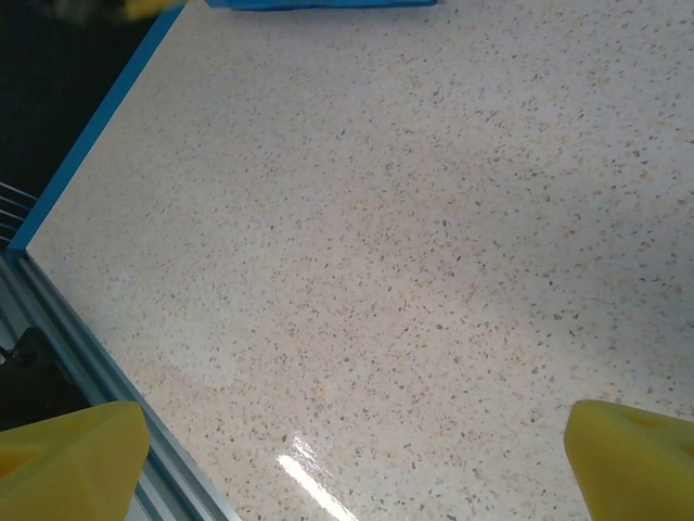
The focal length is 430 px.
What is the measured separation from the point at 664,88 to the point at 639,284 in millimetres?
131

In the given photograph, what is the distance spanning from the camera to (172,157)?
486 mm

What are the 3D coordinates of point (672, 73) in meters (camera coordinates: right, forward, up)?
(0.205, 0.265, 0.121)

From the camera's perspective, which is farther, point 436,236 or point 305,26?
point 305,26

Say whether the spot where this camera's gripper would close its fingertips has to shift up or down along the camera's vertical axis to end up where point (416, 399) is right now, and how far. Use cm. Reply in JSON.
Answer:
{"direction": "down", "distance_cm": 5.2}

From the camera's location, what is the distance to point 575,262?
0.255 meters

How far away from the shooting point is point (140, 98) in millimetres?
570

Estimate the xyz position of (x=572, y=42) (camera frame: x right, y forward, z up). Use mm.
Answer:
(162, 304, 161)

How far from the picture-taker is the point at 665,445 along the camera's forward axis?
68 mm

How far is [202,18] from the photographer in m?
0.565

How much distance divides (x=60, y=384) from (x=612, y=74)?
1.823 feet

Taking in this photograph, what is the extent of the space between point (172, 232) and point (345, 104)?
0.717 ft

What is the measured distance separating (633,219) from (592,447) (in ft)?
0.696

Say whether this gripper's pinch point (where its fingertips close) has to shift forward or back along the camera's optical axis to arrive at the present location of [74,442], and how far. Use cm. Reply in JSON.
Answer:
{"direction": "back", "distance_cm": 2.1}

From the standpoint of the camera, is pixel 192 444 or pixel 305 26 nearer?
pixel 192 444

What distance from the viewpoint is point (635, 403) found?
0.219 metres

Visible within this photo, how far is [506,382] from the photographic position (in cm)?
25.0

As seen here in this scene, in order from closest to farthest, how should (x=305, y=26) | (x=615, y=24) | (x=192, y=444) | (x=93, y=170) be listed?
1. (x=615, y=24)
2. (x=192, y=444)
3. (x=305, y=26)
4. (x=93, y=170)

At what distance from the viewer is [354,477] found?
27.2 centimetres

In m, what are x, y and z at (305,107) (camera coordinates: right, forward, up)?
(-0.042, 0.411, 0.152)

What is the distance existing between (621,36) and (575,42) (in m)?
0.028

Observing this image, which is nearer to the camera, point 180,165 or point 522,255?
point 522,255

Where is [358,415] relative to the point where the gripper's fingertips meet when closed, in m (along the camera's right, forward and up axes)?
(0.005, 0.192, -0.066)

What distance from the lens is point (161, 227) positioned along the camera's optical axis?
452 millimetres

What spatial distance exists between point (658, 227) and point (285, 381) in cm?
26.2

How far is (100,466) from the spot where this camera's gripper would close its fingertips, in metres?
0.050

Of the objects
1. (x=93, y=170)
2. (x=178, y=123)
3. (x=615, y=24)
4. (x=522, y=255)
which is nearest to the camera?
(x=522, y=255)
